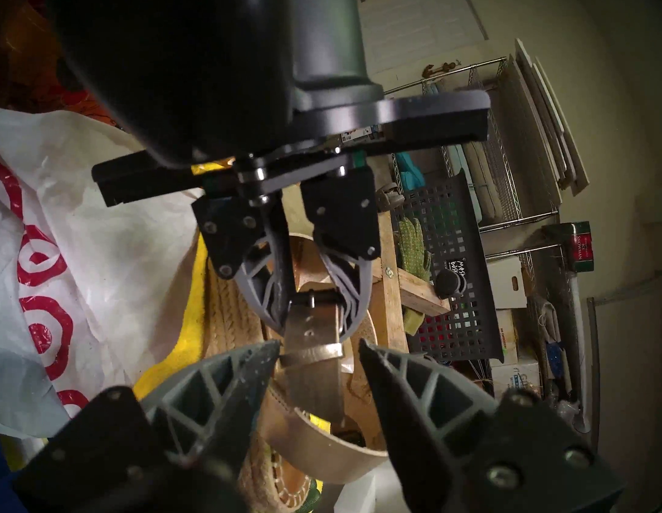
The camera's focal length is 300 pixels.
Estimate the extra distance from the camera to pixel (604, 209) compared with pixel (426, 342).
Roughly 1.2 m
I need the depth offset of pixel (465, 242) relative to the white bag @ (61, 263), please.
Roughly 0.6 m
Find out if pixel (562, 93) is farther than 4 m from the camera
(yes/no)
No
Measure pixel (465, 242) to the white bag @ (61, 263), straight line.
Roughly 0.8 m
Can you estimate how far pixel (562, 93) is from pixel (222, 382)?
Roughly 3.2 m
